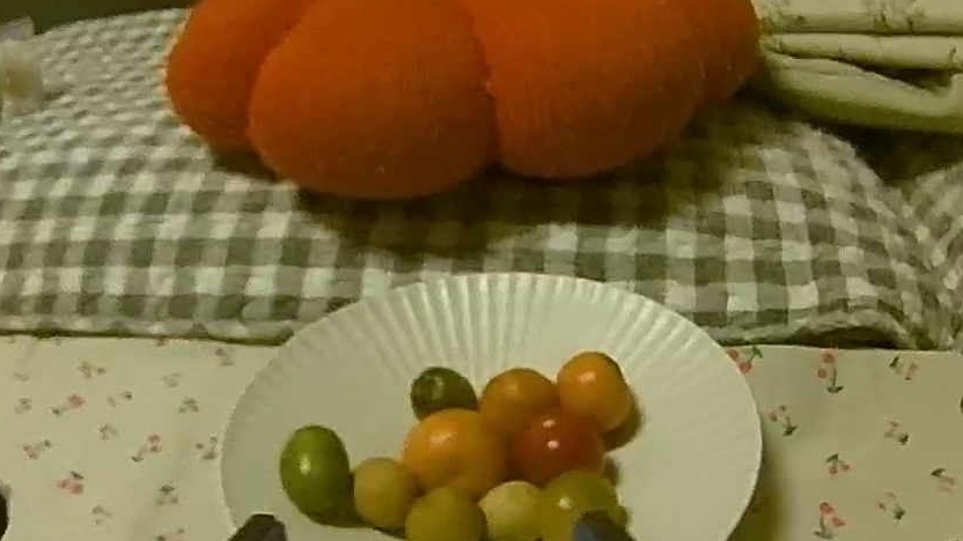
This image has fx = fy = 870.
depth from camera for the orange pumpkin cushion at (395, 60)
Answer:
I'd say 40.6 cm.
Planning a pinch grasp on the orange fruit at (453, 446): how wide is it?
Answer:
Somewhere near 3.5 cm.
If you measured from the camera, would the white ribbed plate at (344, 373) or the orange fruit at (453, 446) be closer?
Answer:
The orange fruit is closer.
Could you tell me how far apart the orange fruit at (453, 446) and the orange pumpkin cushion at (395, 60) really are?
Answer:
Roughly 19.4 cm in a straight line.
